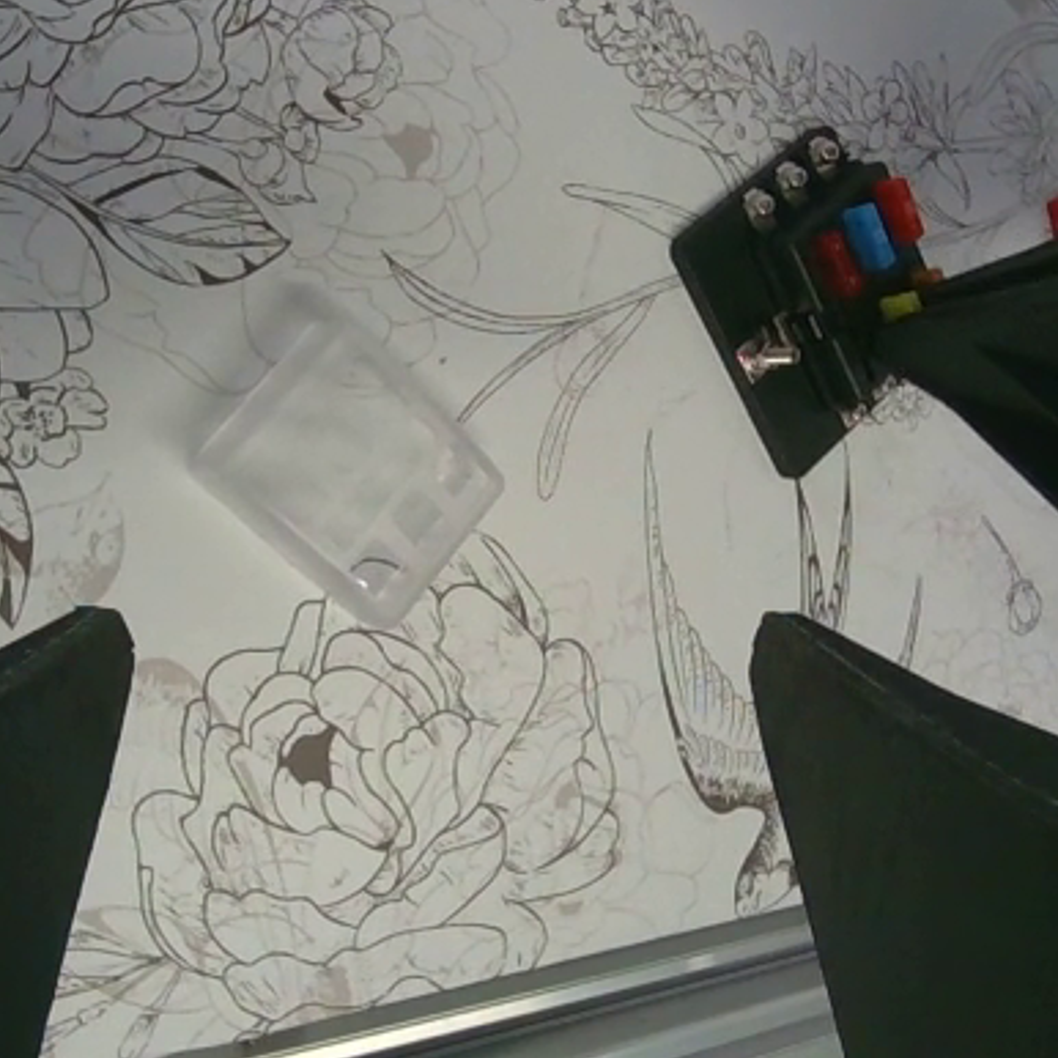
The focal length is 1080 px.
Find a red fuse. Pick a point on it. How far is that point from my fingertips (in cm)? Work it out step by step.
Where the fingertips would meet: at (406, 632), depth ≈ 15.0 cm
Red fuse: at (897, 204), depth ≈ 30.8 cm
Ahead = object depth − fingertip depth = 30.8 − 15.0 = 15.8 cm
Right of the fingertips ≈ 13.5 cm
Down from the fingertips ≈ -10.4 cm
Distance = √(ahead² + right² + down²) = √(15.8² + 13.5² + (-10.4)²) = 23.2 cm
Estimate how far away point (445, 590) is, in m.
0.284
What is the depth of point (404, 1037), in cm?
29.4
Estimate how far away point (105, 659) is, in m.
0.140
